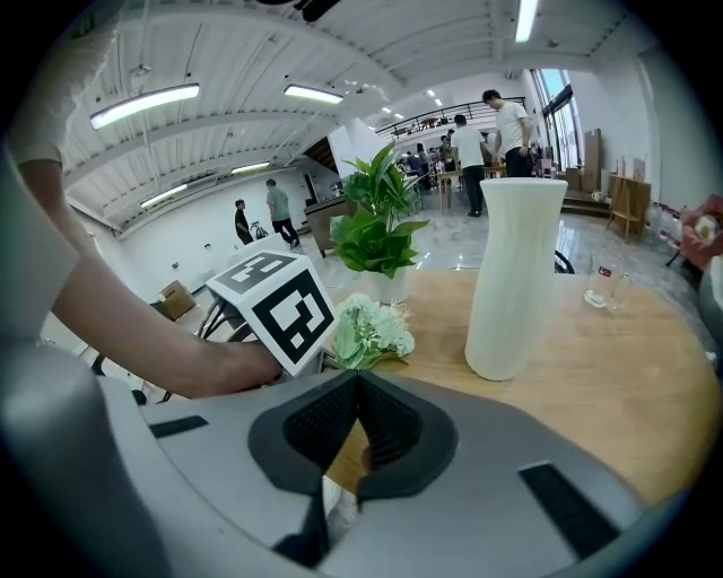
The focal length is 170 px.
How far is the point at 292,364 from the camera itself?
0.104 metres

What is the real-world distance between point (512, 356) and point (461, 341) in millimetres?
108

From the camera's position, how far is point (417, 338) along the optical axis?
0.291m

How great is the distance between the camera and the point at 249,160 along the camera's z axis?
3391mm

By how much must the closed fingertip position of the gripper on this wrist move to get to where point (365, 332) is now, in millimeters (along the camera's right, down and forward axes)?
(14, 13, 134)

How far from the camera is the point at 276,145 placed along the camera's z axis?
3552mm

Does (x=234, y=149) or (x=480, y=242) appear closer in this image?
(x=480, y=242)

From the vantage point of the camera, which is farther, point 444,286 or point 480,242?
point 480,242

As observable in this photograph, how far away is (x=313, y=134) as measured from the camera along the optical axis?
354.2 cm

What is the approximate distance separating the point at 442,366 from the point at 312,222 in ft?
7.616

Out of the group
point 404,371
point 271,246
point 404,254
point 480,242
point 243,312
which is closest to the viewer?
point 243,312

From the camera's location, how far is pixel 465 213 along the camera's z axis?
242.1 centimetres

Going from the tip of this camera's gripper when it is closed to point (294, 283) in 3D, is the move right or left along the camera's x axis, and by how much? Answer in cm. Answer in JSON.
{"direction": "left", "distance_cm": 3.8}

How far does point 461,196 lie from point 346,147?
3.102m

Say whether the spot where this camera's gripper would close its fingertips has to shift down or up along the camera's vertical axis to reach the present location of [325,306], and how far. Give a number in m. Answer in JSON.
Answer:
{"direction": "up", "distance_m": 0.037}

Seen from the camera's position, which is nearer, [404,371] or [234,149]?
[404,371]

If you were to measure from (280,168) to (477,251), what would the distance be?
6170 millimetres

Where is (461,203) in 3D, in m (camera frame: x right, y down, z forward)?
(2.058, -1.693, 2.988)

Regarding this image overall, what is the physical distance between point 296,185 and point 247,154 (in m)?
2.061

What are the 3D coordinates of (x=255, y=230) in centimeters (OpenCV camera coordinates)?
(-334.7, -178.1, 481.2)

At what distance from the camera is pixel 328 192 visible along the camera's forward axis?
5.534 metres

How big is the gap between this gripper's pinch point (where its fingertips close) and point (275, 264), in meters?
0.089

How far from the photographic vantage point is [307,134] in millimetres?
3605

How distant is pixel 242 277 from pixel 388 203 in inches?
10.52

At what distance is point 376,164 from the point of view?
273 millimetres

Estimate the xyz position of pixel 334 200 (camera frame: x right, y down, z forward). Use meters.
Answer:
(-0.290, -0.972, 1.790)

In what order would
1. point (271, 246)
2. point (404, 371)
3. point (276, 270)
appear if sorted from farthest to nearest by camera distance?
1. point (271, 246)
2. point (404, 371)
3. point (276, 270)
